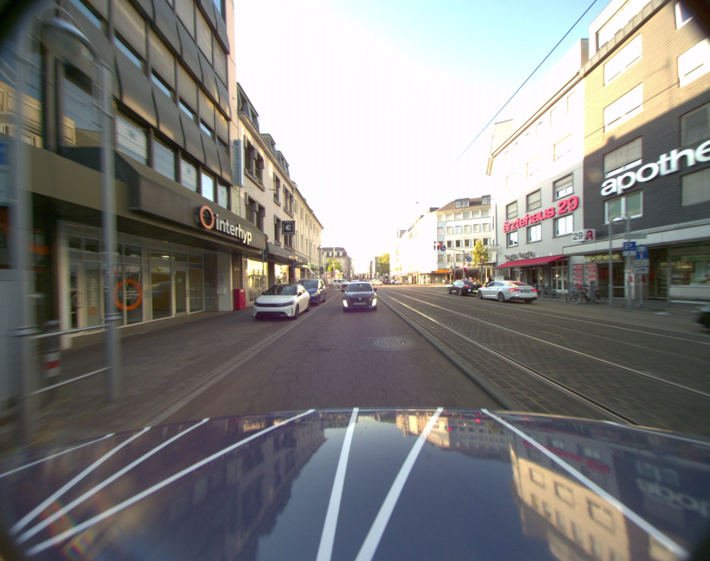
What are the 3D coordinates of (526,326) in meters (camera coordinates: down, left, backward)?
(1.35, -5.32, -7.77)

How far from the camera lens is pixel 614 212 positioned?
1603 centimetres

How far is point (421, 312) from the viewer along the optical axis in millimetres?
11386

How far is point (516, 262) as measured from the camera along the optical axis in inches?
995

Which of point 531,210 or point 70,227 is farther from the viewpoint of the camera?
point 531,210

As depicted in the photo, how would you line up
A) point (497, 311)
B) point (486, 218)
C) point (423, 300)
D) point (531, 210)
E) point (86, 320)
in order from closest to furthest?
point (86, 320)
point (497, 311)
point (423, 300)
point (531, 210)
point (486, 218)

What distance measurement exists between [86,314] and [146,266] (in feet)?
8.51

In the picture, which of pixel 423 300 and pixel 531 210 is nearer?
pixel 423 300

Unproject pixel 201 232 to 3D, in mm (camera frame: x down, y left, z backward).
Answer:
(-1575, 4827, -7771)

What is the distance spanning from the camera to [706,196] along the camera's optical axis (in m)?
11.7

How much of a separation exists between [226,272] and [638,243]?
858 inches

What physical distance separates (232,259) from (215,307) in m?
2.95

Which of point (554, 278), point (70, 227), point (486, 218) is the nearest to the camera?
point (70, 227)

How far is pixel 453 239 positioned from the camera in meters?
55.0

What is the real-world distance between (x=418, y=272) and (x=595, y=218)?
5320cm

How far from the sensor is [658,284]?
1544 cm

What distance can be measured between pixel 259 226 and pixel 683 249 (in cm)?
2554

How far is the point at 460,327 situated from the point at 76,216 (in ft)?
31.7

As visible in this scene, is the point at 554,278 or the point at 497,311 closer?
the point at 497,311

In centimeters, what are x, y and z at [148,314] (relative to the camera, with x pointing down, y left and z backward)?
(120, 803, -960)

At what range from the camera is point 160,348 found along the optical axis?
6.38 meters

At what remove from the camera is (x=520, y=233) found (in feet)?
83.1

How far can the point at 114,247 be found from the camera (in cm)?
838
